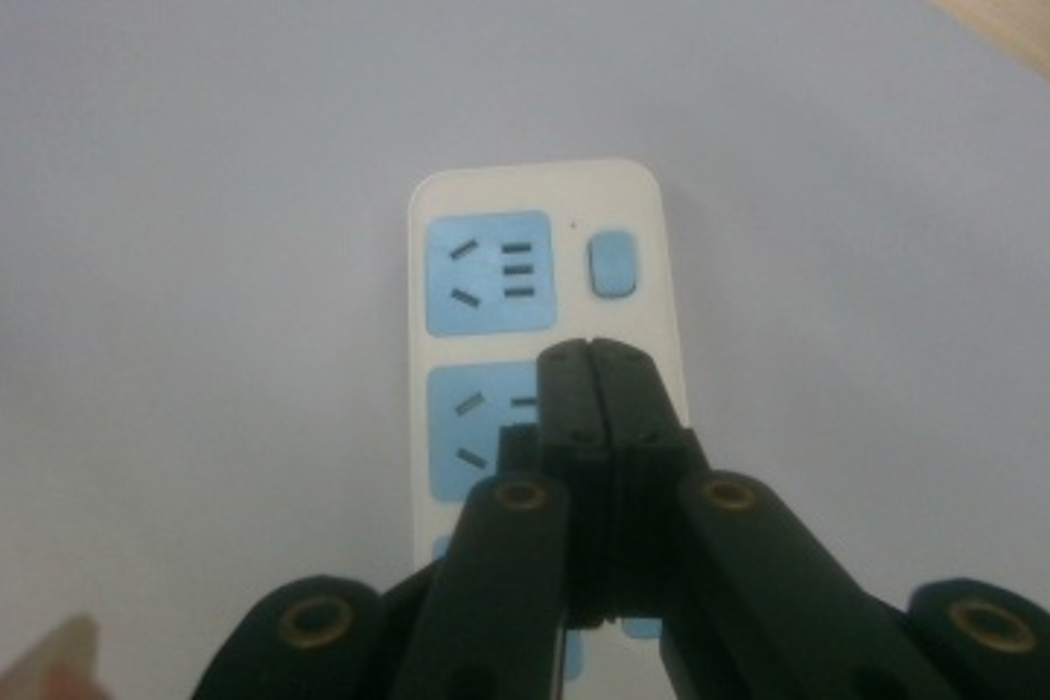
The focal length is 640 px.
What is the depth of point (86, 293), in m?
0.20
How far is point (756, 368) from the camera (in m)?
0.20
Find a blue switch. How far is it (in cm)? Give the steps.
Location: (613, 263)
Opposite edges: (610, 231), (616, 295)
Size in the image = sqrt((616 - 610)**2 + (295 - 231)**2) = 64 px
Actual size ~ 1.8 cm
Distance from the camera = focal length * actual size / size in the image = 640 * 1.8 / 64 = 18.0 cm
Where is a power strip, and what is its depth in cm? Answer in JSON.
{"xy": [526, 263], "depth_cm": 17.2}
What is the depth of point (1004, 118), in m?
0.21
